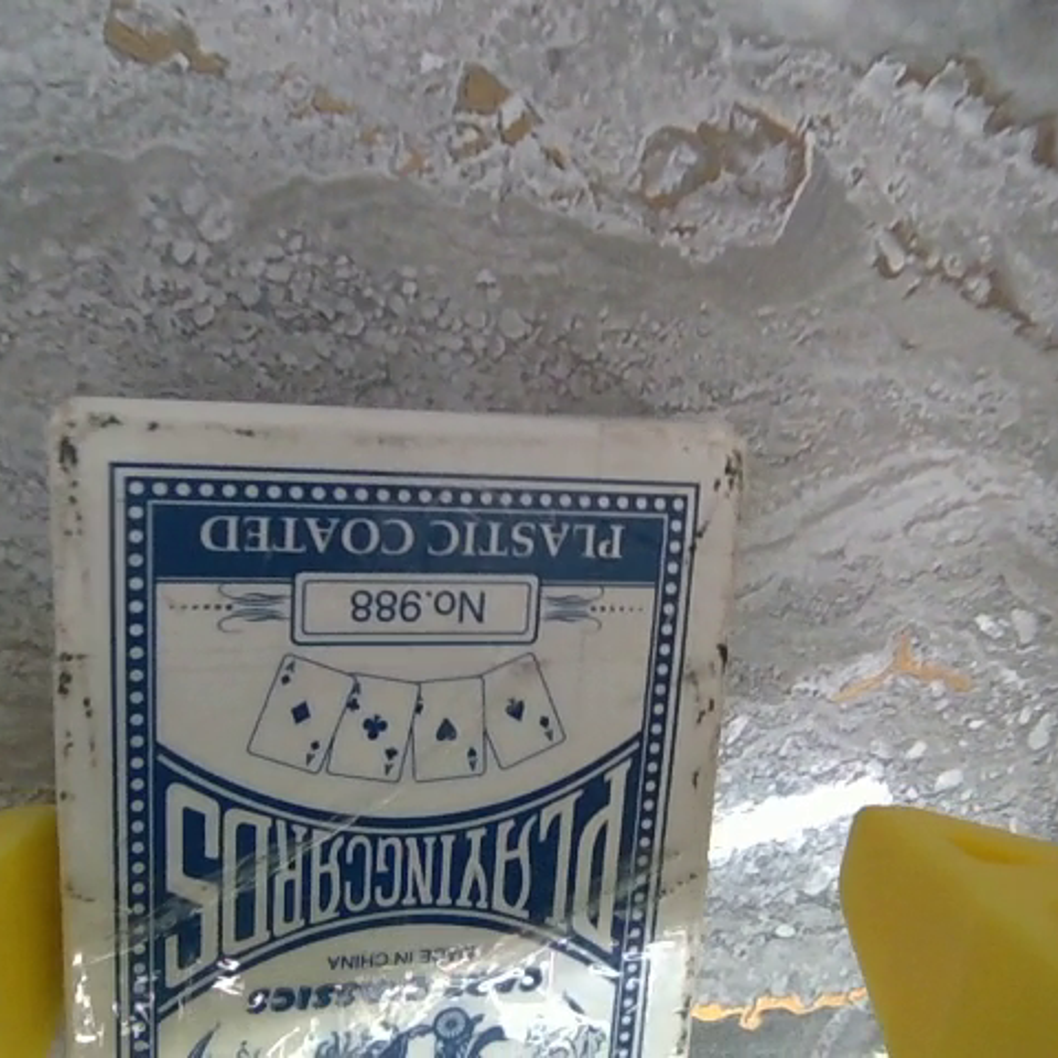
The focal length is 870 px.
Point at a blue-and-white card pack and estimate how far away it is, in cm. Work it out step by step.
Pixel: (391, 662)
Opposite edges: (58, 728), (717, 728)
Size in the image = 717 - 58 = 659 px
True size: about 6.3 cm
Distance from the camera = focal length * true size / size in the image = 870 * 6.3 / 659 = 8.3 cm
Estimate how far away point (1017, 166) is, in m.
0.11
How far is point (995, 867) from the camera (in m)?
0.07
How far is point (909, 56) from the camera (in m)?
0.10
